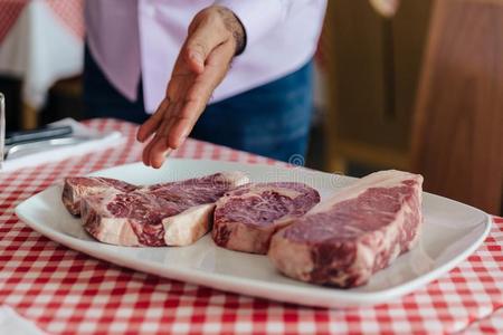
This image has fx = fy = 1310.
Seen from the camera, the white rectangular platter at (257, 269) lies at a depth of one hundred thirteen centimetres.
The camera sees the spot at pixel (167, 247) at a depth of one hundred seventeen centimetres.
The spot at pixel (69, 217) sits one hundred twenty-five centimetres from the camera.
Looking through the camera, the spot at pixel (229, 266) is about one hundred fourteen centimetres away.
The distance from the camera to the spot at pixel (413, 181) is one hundred twenty-one centimetres.
